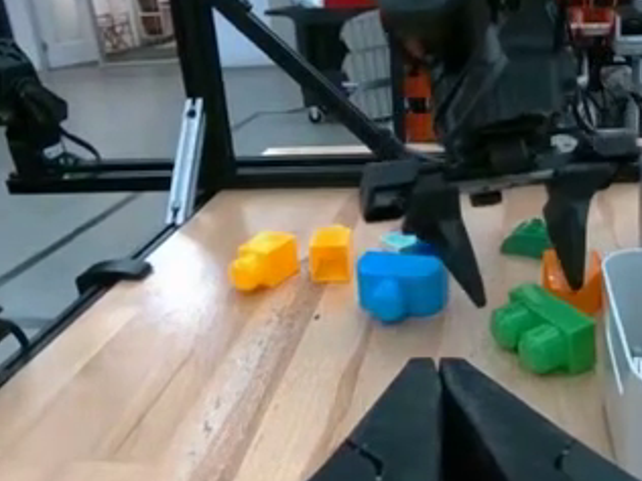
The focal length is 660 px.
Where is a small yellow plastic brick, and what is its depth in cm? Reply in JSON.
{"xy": [265, 266], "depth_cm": 52.6}
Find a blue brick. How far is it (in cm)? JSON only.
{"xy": [399, 277], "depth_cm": 46.4}
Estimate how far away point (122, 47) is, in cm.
482.6
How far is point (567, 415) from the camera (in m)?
0.36
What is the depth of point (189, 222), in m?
0.70
